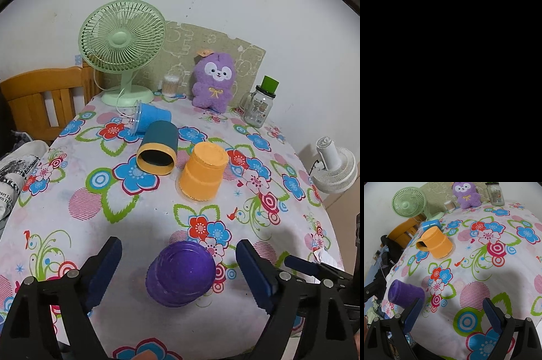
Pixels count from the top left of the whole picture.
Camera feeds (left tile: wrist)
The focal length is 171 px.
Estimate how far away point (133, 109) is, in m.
0.436
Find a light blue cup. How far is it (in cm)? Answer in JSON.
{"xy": [151, 116], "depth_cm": 32.0}
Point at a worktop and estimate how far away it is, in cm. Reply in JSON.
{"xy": [126, 221], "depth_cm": 23.2}
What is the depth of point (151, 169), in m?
0.297
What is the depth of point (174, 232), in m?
0.236
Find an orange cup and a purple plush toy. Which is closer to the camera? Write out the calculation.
Orange cup: pixel (202, 173), depth ≈ 23.1 cm
Purple plush toy: pixel (214, 80), depth ≈ 43.9 cm
Depths: 23.1 < 43.9
Closer: orange cup
